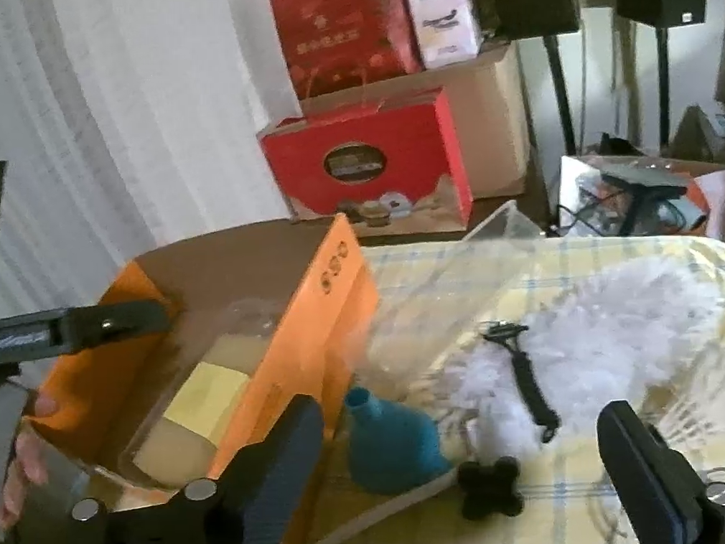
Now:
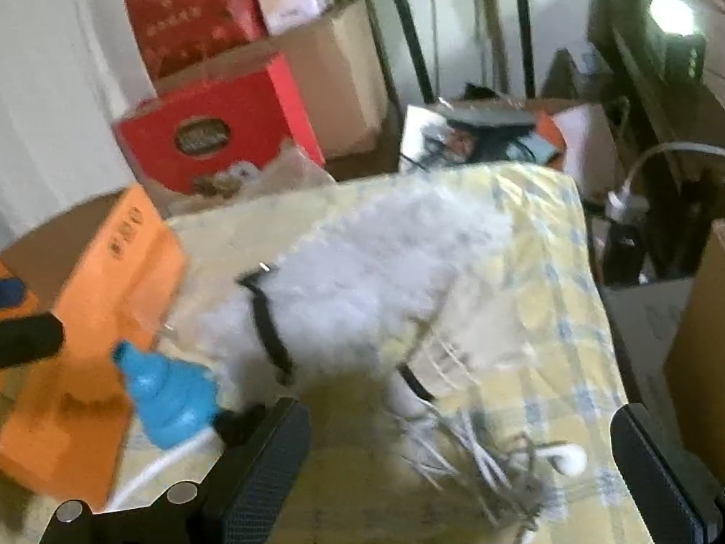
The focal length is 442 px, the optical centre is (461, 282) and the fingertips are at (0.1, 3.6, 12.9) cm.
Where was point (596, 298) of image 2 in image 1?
out of view
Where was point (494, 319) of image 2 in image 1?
out of view
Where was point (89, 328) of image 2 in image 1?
[300, 363]
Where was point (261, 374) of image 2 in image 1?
[520, 432]
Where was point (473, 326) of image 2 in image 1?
[719, 399]
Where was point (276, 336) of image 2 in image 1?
[540, 397]
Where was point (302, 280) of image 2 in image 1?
[562, 345]
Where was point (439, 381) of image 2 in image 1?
[683, 444]
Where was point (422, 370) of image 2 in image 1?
[671, 435]
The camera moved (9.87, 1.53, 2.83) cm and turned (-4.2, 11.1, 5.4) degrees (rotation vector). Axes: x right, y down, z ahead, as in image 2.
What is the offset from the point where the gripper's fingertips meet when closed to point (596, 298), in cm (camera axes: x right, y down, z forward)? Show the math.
Match in image 1: out of view, so can't triangulate
Depth: about 28.3 cm
Right of the camera: about 9.0 cm
Down from the camera: about 1.1 cm
Offset = (right, down, depth) - fingertips = (9.0, 1.1, 28.3) - (0.1, 3.6, 12.9) = (8.9, -2.5, 15.4) cm
Between the fingers? no
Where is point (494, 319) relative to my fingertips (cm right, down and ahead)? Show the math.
Match in image 1: out of view, so can't triangulate
Depth: about 20.1 cm
Right of the camera = (x - centre x) * depth / focal length = (494 - 461) * 20.1 / 442 = 1.5 cm
Down from the camera = (y - centre y) * depth / focal length = (319 - 282) * 20.1 / 442 = 1.7 cm
Offset = (right, down, depth) - fingertips = (1.5, 1.7, 20.1) - (0.1, 3.6, 12.9) = (1.4, -1.9, 7.2) cm
Between the fingers? no
